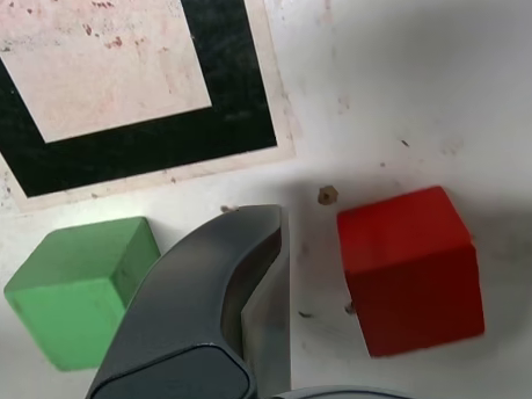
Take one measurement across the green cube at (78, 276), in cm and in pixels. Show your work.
True size ~ 5.2 cm
Opposite edges: (40, 348), (109, 221)
Apparent size = sqrt((109 - 40)**2 + (348 - 221)**2) = 145 px
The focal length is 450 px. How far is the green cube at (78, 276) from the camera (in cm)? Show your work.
Depth = focal length * true size / apparent size = 450 * 5.2 / 145 = 16.1 cm
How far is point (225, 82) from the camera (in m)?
0.141
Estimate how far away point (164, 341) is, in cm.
7.8
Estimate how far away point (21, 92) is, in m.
0.143
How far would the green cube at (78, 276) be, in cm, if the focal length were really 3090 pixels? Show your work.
Depth = focal length * true size / apparent size = 3090 * 5.2 / 145 = 110.8 cm
